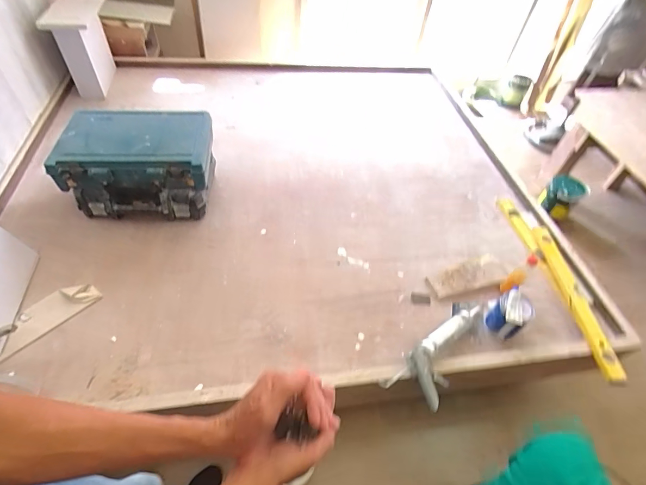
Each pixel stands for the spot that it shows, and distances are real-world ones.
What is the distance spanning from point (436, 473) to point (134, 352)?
104.6 centimetres

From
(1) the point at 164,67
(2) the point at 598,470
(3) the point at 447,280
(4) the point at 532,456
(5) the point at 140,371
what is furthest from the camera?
(1) the point at 164,67

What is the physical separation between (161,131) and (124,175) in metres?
0.203

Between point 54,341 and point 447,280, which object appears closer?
point 54,341

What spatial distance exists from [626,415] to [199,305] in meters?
1.618

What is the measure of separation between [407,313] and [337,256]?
306 millimetres

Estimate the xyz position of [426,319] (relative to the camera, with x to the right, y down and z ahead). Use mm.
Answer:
(330, 245, 1179)

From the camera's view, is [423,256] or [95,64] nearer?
[423,256]

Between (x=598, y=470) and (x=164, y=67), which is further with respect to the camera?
(x=164, y=67)

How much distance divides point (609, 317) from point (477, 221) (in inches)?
21.84

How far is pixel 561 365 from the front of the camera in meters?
1.180

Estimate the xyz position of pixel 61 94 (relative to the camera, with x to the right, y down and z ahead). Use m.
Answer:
(-1.288, -0.731, 1.822)

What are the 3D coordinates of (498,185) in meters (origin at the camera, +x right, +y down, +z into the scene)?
(0.838, -0.271, 1.760)

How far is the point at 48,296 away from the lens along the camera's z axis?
1115 mm

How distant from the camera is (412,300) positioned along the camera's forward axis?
4.022ft

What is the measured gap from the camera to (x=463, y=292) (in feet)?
4.076

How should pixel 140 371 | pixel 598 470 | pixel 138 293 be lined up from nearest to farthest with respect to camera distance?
pixel 598 470 → pixel 140 371 → pixel 138 293

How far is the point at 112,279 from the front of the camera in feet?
3.894

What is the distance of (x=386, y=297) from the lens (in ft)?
4.015

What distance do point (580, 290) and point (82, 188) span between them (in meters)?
1.739

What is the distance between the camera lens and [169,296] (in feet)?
3.788

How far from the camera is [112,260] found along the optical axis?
4.034 feet

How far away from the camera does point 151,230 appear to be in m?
1.321
